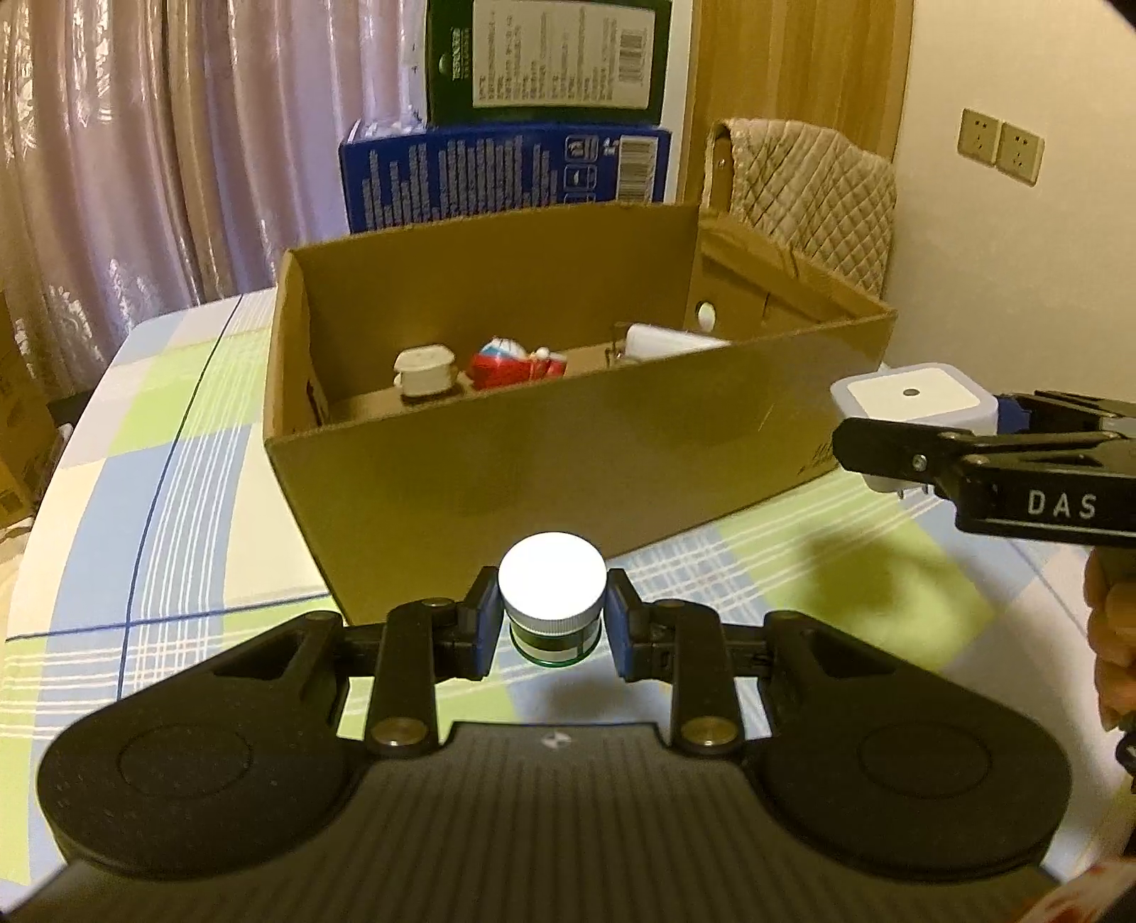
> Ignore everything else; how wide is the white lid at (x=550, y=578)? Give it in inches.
approximately 1.1 inches
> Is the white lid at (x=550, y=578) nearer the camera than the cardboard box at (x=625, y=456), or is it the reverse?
the white lid
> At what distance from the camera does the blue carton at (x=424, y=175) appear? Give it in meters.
approximately 0.368 meters
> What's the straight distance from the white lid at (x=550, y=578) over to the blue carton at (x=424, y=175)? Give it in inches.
approximately 13.9 inches
